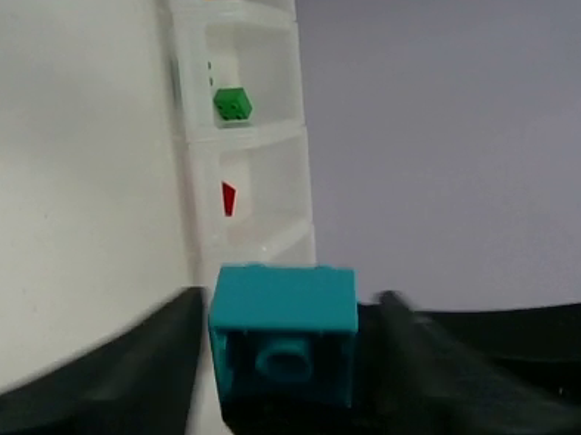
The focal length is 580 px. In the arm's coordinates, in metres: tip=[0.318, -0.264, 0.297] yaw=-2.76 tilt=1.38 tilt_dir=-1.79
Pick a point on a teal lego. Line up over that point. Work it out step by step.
Teal lego: pixel (282, 322)
Where the gripper would land: left of the picture
Gap right in the picture ~ -0.023 m (measured in the arm's xy plane; from this camera angle, the point appears right of the landing spot)
Gap up in the picture ~ -0.004 m
Picture right, in the arm's axes = (cos(yaw), sin(yaw)) = (cos(-2.76), sin(-2.76)) = (-0.928, -0.372)
Picture up, in the arm's axes = (-sin(yaw), cos(yaw)) = (0.372, -0.928)
Move = gap right * picture right + gap up * picture up = -0.023 * (-0.928, -0.372) + (-0.004) * (0.372, -0.928) = (0.020, 0.012) m
Goal = tip + move = (0.318, -0.264) + (0.020, 0.012) = (0.338, -0.252) m
Distance to move = sqrt(0.020**2 + 0.012**2) = 0.023 m
Already lined up (within 0.02 m)? 0.023 >= 0.02, so no
